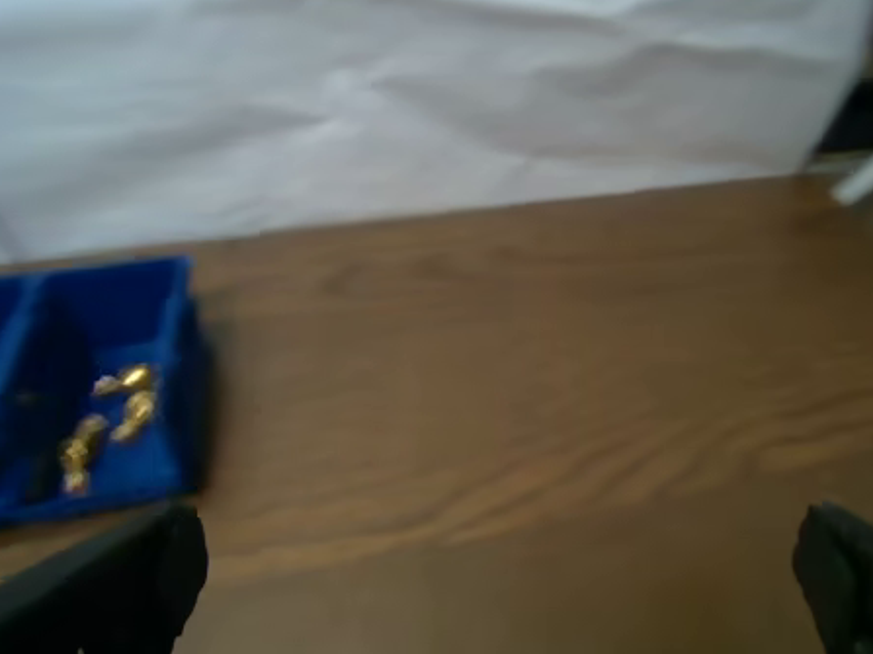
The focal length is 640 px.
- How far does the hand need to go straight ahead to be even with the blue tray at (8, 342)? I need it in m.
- Roughly 0.258 m.
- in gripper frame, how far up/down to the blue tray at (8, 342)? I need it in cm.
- Down 12.9 cm.
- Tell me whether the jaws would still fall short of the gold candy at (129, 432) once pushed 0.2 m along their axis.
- Yep.
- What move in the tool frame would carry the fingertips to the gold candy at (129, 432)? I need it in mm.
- Left 264 mm, down 205 mm and forward 267 mm.
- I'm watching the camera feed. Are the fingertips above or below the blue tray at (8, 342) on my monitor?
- Below.
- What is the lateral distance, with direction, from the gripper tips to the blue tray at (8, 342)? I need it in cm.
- Left 31.3 cm.
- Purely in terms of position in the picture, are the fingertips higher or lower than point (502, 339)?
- Lower.
